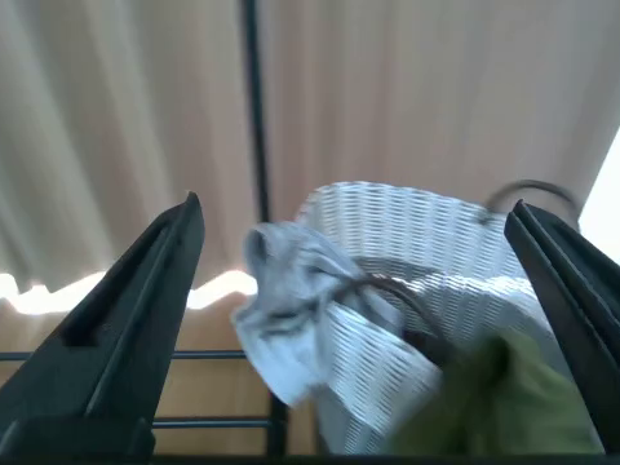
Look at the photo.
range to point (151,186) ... 917 mm
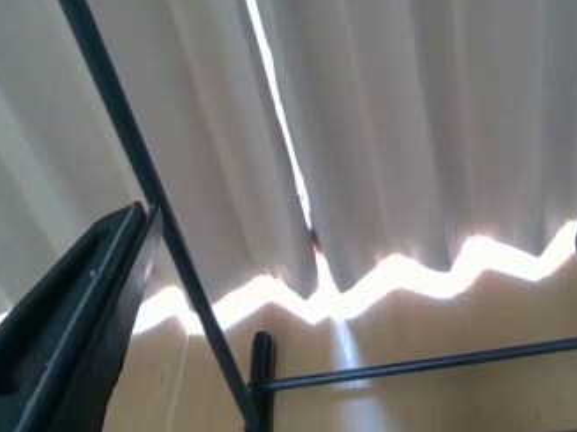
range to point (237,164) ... 956 mm
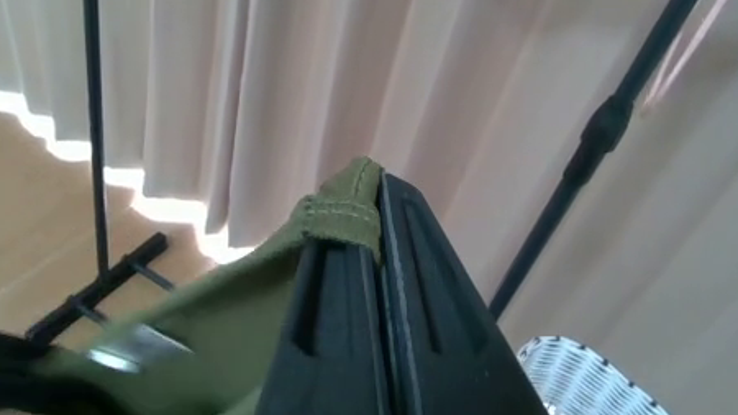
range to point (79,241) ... 1203 mm
